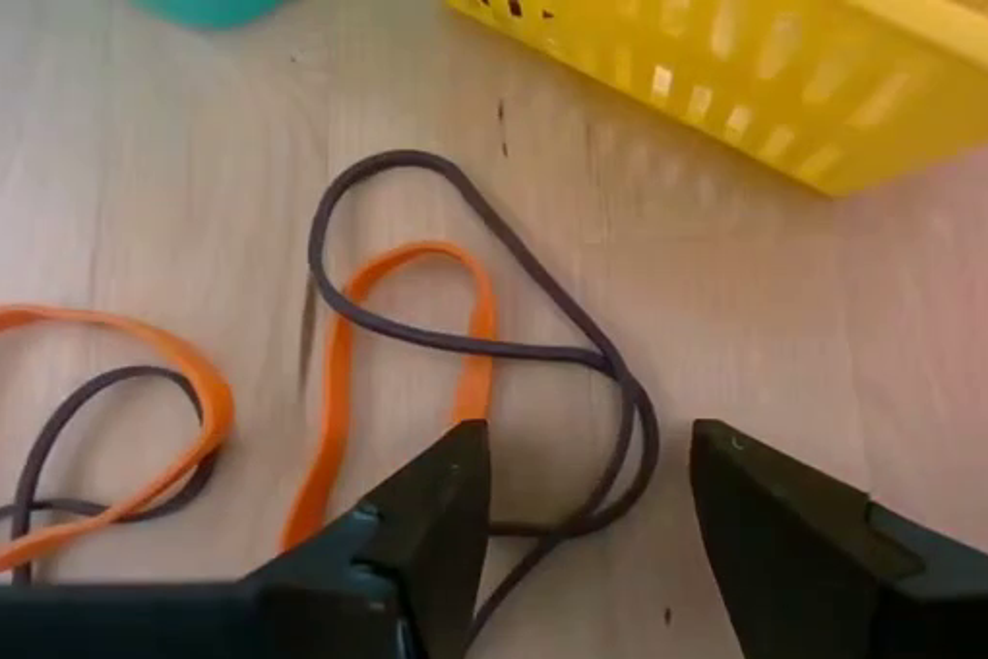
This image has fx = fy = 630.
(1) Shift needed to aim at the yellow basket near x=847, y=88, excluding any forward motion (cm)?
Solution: right 3.1 cm, up 5.9 cm
